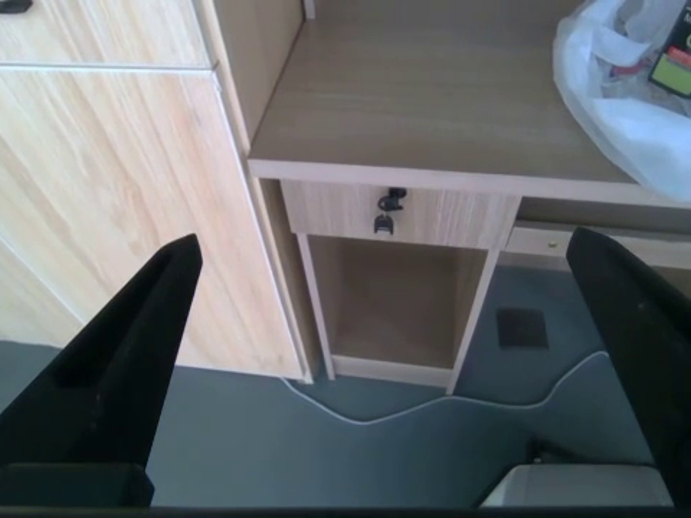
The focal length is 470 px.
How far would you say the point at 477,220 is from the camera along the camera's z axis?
581mm

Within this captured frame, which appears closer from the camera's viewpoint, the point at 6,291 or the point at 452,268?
the point at 6,291

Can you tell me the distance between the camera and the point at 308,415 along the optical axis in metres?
1.06

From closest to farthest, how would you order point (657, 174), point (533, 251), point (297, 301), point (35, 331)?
point (657, 174), point (533, 251), point (297, 301), point (35, 331)

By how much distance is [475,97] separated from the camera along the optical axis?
588 mm

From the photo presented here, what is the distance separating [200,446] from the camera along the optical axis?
1024mm

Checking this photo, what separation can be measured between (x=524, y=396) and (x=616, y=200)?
678 millimetres

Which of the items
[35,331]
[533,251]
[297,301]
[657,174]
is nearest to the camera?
[657,174]

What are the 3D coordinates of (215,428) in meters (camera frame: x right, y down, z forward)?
(-0.295, 0.383, 1.051)

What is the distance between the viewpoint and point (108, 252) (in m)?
0.70

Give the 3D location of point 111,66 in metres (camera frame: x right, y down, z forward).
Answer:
(-0.227, -0.187, 0.453)

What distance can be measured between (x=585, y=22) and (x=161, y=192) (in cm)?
52.2

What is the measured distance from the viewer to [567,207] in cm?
57.7

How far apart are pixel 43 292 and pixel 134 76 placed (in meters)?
0.56

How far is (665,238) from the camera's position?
57.1 centimetres

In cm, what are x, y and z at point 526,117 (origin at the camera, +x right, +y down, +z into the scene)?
(21.3, -16.7, 56.1)

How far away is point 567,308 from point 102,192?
1.08 metres

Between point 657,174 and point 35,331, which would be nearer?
point 657,174

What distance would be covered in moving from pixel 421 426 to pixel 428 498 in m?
0.14

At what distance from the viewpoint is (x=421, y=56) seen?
2.133 ft

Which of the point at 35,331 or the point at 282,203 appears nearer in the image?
the point at 282,203

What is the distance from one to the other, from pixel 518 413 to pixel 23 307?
1.05 m

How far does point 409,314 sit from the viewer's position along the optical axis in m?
1.04
